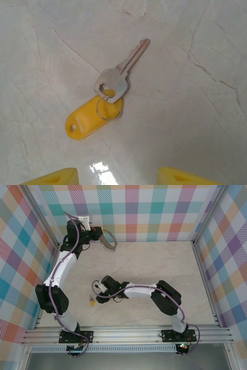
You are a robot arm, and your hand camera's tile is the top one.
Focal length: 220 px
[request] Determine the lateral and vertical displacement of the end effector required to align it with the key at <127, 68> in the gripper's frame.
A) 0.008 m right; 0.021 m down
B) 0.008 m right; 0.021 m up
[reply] B
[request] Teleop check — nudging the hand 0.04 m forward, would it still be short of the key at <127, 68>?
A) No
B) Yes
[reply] B
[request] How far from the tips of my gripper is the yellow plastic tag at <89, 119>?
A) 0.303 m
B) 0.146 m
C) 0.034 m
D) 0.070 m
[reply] D
